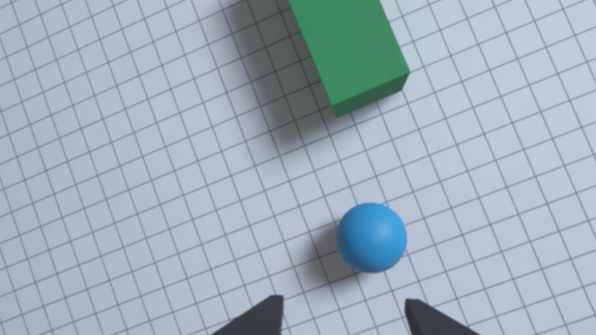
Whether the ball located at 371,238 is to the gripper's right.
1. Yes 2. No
1. Yes

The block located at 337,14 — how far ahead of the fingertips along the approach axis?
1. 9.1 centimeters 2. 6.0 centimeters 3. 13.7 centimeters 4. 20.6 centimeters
3. 13.7 centimeters

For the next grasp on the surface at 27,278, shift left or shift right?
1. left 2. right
1. left

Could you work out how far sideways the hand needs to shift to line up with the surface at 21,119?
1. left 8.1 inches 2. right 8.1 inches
1. left 8.1 inches

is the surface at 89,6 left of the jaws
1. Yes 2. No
1. Yes

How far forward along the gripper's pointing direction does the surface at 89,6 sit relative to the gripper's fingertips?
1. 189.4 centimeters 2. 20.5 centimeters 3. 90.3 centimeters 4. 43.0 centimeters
2. 20.5 centimeters

